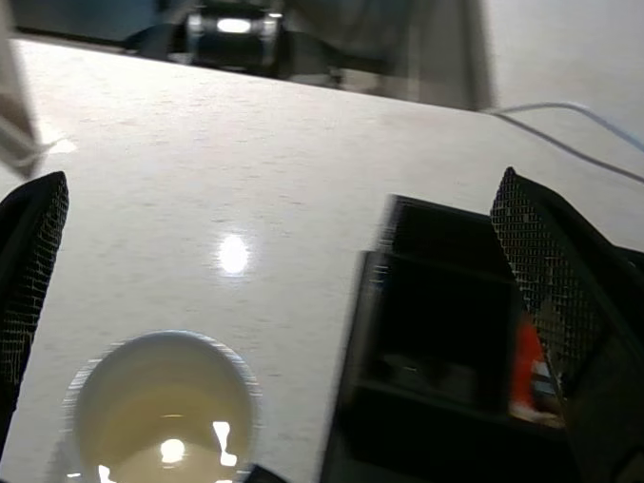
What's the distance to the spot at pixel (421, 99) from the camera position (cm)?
about 117.8 cm
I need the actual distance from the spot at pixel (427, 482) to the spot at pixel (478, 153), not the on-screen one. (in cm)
about 29.7 cm
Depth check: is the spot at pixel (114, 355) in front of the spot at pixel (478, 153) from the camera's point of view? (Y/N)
Y
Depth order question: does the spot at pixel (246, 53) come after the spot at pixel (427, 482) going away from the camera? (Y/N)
Y
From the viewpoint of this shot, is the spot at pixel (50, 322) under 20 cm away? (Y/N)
N
